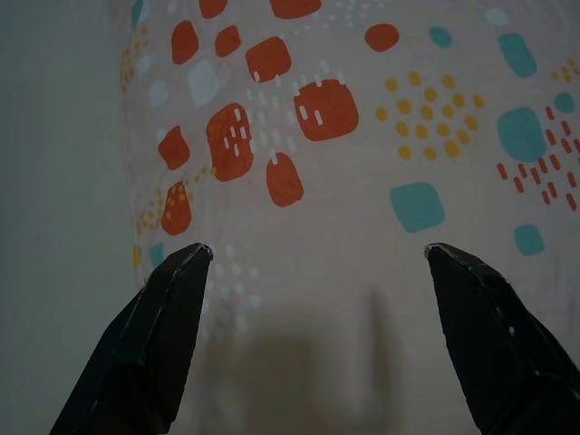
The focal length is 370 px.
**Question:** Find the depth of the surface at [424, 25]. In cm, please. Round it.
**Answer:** Approx. 22 centimetres

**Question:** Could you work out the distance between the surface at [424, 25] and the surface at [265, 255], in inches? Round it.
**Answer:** Approx. 7 inches

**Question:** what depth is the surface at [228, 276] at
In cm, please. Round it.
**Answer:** Approx. 21 centimetres

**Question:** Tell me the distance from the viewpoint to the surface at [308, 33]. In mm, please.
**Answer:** Approx. 221 millimetres

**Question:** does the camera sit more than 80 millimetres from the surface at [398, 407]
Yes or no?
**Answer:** Yes

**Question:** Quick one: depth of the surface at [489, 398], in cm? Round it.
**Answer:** Approx. 8 centimetres

